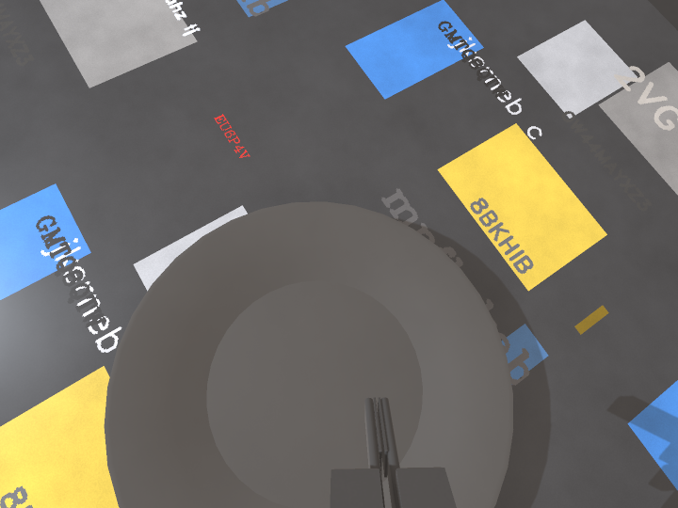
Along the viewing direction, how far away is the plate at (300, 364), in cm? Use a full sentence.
The distance from the camera to the plate at (300, 364) comes out to 22.7 centimetres.
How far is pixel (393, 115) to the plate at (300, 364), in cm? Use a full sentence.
Between pixel (393, 115) and the plate at (300, 364), the distance is 19.4 centimetres.
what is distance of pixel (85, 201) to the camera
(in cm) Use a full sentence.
Pixel (85, 201) has a depth from the camera of 24.7 centimetres.
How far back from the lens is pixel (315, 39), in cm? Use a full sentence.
Seen from the camera, pixel (315, 39) lies at a depth of 29.4 centimetres.
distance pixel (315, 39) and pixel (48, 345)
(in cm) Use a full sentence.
A string stretched from pixel (315, 39) to pixel (48, 345) would measure 28.5 centimetres.
